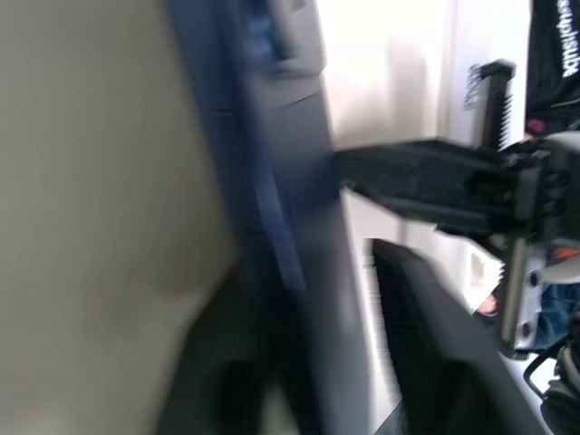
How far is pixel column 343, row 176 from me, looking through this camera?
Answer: 12.1 cm
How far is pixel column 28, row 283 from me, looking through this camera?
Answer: 6.7 cm
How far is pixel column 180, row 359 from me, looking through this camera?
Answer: 6.1 cm
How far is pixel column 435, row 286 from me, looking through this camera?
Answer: 7.1 cm
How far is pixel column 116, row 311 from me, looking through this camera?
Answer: 7.8 cm
